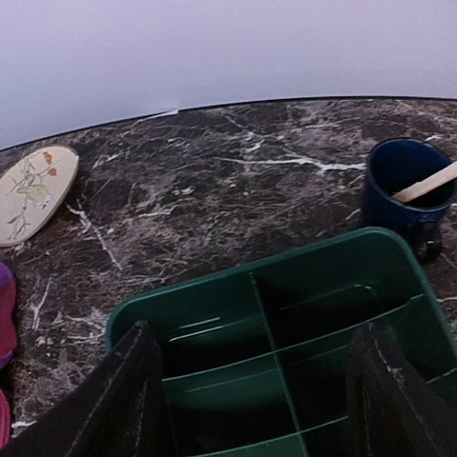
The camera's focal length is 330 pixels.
Q1. Sharing only one half of the picture, left or right, which half would mostly show the blue cup?
[A] left
[B] right
A1. B

Q2. If you stood in front of the camera facing into its lens, which hand would be on the side of the blue cup: left or right?
[A] left
[B] right
A2. A

